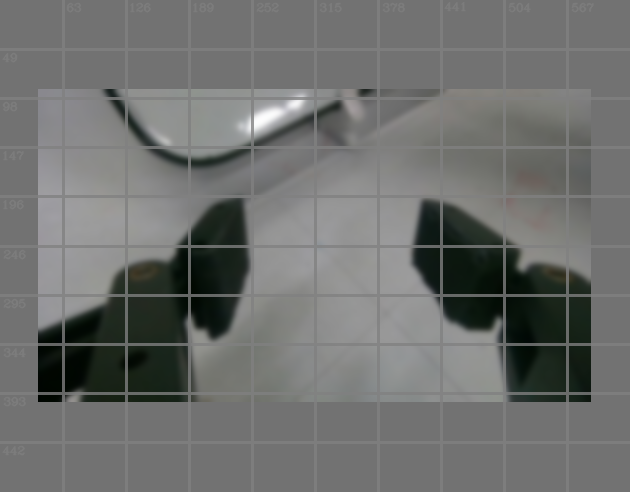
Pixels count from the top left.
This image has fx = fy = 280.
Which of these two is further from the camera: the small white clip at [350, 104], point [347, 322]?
The small white clip at [350, 104].
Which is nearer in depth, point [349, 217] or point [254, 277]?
Point [254, 277].
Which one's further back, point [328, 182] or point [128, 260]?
Point [328, 182].
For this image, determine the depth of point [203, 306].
Approximately 8.0 centimetres.
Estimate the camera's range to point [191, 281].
Approximately 7.8 centimetres.
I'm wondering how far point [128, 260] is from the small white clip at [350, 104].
Approximately 15.2 centimetres.
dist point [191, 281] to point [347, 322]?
Approximately 8.2 centimetres.
